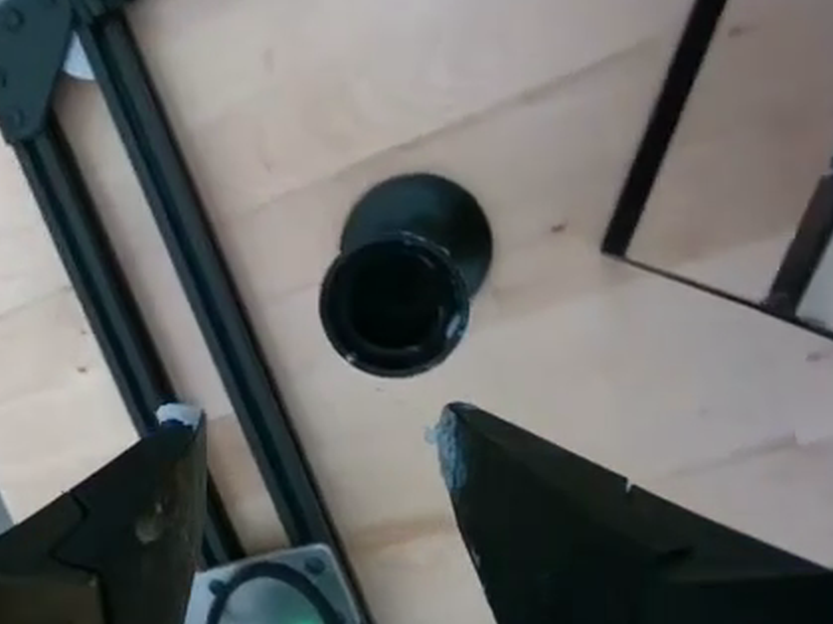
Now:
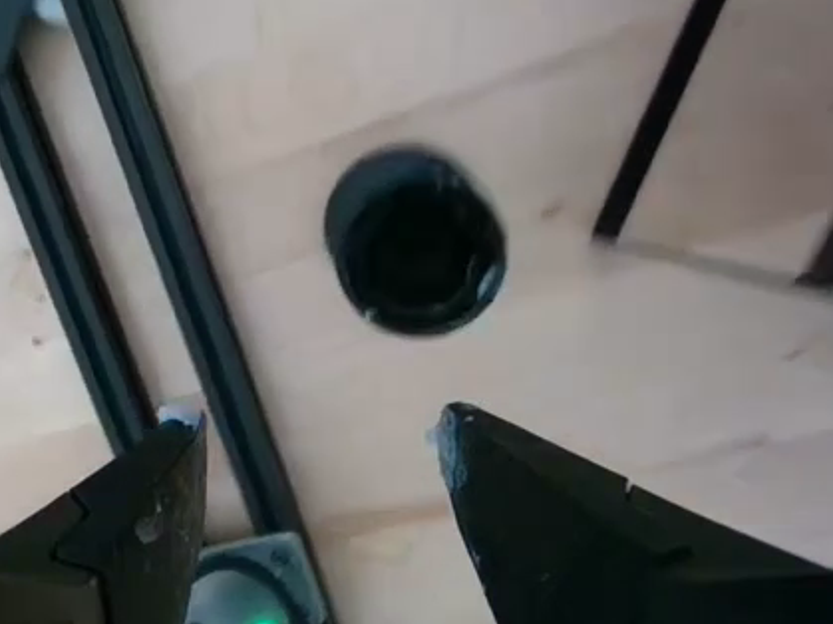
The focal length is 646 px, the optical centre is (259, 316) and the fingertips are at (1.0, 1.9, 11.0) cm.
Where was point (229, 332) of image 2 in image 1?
[256, 355]
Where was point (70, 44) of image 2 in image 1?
[98, 98]
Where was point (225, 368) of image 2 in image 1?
[254, 388]
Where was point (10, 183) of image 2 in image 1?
[50, 226]
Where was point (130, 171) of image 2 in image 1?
[157, 210]
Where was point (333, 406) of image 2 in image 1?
[358, 420]
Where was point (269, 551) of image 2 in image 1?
[303, 560]
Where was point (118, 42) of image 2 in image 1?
[141, 94]
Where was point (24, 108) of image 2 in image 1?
[60, 157]
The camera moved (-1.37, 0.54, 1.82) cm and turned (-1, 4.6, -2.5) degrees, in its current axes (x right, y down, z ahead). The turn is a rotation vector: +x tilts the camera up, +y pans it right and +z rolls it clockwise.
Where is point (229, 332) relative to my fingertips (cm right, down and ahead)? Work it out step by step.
Same point in image 1: (256, 355)
Lens distortion: small
With the camera's turn undone = (256, 355) rotated by (1, -4.6, 2.5) degrees = (203, 343)
Shift in x = 203 - 229 = -26 px
Pixels from centre = 203 - 259 = -56 px
Depth = (focal length * move right - pixels from centre * move ahead) / shift = (646 * (-1.37) - (-56) * 1.82) / (-26) = (-885.02 - (-101.92)) / (-26) = -783.1 / (-26) = 30.1 cm
Right of the camera = (x - centre x) * depth / focal length = (229 - 259) * 30.1 / 646 = -1.4 cm
Down from the camera = (y - centre y) * depth / focal length = (332 - 316) * 30.1 / 646 = 0.7 cm
From the fingertips = (right, down, depth) - fingertips = (-1.4, 0.7, 30.1) - (1.0, 1.9, 11.0) = (-2.4, -1.2, 19.1) cm
Between the fingers? no
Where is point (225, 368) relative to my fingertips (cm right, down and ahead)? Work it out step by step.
Same point in image 1: (254, 388)
Lens distortion: small
With the camera's turn undone = (254, 388) rotated by (1, -4.6, 2.5) degrees = (199, 375)
Shift in x = 199 - 225 = -26 px
Pixels from centre = 199 - 259 = -60 px
Depth = (focal length * move right - pixels from centre * move ahead) / shift = (646 * (-1.37) - (-60) * 1.82) / (-26) = (-885.02 - (-109.2)) / (-26) = -775.82 / (-26) = 29.8 cm
Right of the camera = (x - centre x) * depth / focal length = (225 - 259) * 29.8 / 646 = -1.6 cm
Down from the camera = (y - centre y) * depth / focal length = (368 - 316) * 29.8 / 646 = 2.4 cm
From the fingertips = (right, down, depth) - fingertips = (-1.6, 2.4, 29.8) - (1.0, 1.9, 11.0) = (-2.6, 0.5, 18.8) cm
Between the fingers? no
